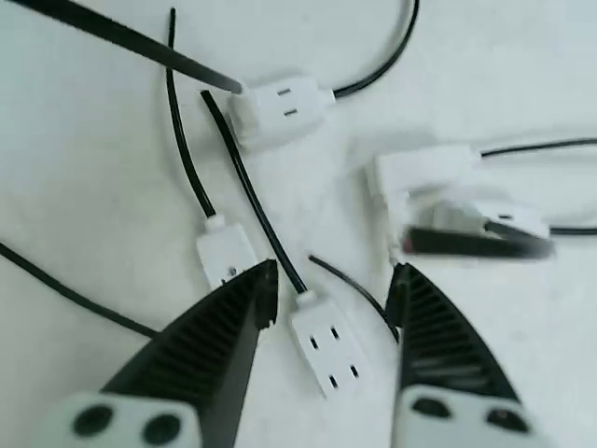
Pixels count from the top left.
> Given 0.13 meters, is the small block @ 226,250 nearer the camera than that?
No
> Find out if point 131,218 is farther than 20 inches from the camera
No
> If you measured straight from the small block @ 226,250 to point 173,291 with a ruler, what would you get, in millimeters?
42 millimeters
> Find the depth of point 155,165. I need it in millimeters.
255 millimeters
